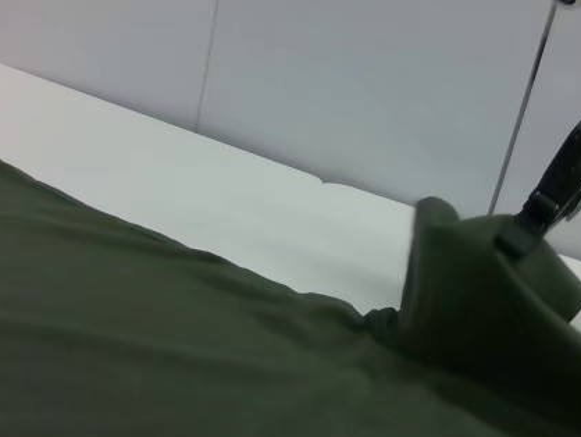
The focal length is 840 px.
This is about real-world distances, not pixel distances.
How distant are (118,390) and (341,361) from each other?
14.6 centimetres

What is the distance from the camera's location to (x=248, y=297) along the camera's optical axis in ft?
1.929

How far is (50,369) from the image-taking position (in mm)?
455

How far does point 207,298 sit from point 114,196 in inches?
8.21

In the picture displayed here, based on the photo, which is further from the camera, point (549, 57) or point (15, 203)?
point (549, 57)

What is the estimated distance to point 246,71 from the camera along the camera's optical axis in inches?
38.67

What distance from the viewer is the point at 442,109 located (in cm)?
88.5

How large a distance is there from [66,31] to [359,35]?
0.402 meters

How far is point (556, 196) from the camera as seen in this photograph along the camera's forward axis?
52.4cm

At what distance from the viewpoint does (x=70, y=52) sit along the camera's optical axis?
1.089m

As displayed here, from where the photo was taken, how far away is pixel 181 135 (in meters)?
1.002

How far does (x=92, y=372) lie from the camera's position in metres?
0.460

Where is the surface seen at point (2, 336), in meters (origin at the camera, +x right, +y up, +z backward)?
(-0.164, -0.067, -0.478)

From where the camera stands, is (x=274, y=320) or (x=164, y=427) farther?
(x=274, y=320)

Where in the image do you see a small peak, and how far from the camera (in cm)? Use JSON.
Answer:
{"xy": [474, 277], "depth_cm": 52.1}

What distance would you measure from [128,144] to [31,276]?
38.1 centimetres

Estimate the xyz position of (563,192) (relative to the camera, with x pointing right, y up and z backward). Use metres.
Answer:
(0.164, 0.015, -0.521)

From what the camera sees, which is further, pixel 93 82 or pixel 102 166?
pixel 93 82
